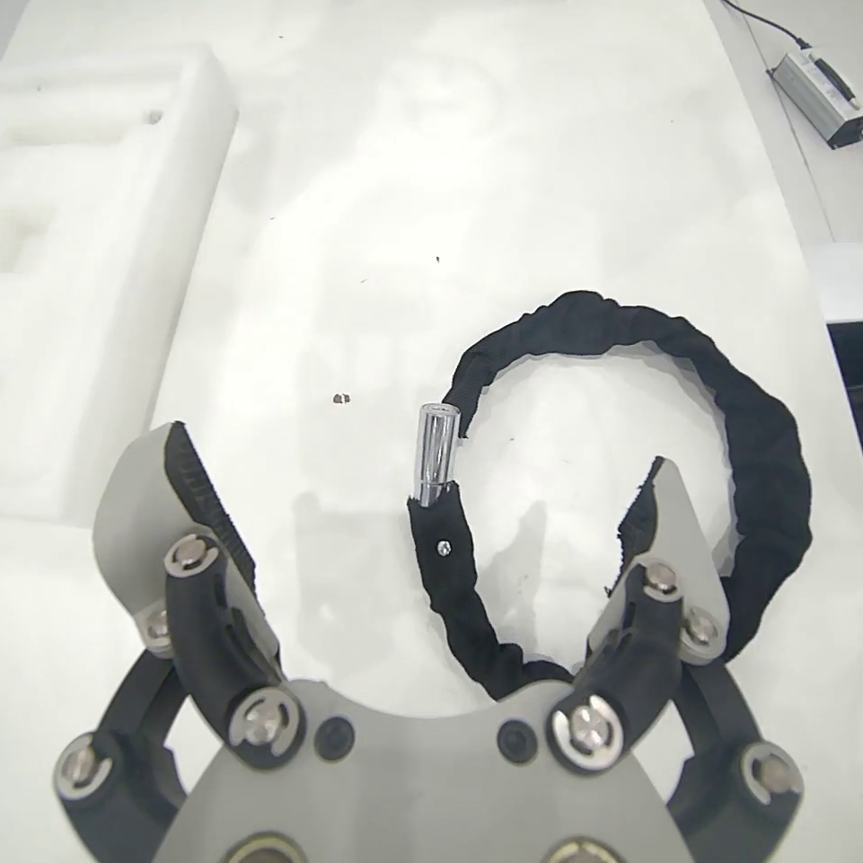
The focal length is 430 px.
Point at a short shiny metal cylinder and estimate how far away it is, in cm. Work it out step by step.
Position in the image: (434, 454)
Endpoints: (431, 505), (440, 404)
Size in the image = √((440 − 431)² + (505 − 404)²) = 101 px
Physical size ≈ 4.7 cm
Distance = focal length × physical size ÷ size in the image = 430 × 4.7 ÷ 101 = 20.0 cm
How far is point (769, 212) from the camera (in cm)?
26.4
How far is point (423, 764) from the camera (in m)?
0.055
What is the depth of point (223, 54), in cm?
31.3
